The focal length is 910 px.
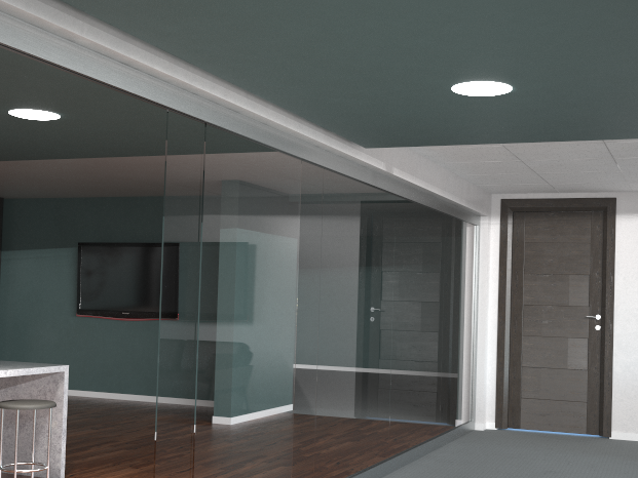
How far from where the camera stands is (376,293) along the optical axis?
5.83 meters

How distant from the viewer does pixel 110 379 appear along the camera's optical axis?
10019 mm

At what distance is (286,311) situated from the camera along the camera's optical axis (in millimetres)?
4585

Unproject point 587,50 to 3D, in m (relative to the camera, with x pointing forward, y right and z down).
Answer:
(3.13, 0.92, -0.65)

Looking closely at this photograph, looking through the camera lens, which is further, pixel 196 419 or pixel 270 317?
pixel 270 317

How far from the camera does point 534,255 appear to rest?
27.4 feet

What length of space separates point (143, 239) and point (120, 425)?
8.47ft

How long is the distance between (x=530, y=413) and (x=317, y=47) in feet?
19.2

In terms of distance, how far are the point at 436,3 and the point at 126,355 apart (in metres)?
7.90

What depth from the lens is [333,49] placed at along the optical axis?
3242 millimetres

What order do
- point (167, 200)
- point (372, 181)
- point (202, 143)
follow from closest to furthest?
point (167, 200)
point (202, 143)
point (372, 181)

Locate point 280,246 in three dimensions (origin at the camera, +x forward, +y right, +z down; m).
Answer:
(4.53, -0.19, 0.04)

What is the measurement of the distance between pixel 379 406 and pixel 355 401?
1.47 ft

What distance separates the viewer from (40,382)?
569 centimetres

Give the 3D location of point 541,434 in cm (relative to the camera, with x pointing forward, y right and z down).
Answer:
(809, 201, 176)

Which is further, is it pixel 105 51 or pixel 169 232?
pixel 169 232

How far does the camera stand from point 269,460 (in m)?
4.41

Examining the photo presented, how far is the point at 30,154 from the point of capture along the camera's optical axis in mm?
5966

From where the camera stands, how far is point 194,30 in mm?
3074

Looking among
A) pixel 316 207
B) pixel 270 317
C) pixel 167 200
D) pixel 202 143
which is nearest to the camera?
pixel 167 200

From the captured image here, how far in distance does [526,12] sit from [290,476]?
9.13 feet

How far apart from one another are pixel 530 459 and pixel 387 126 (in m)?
3.34
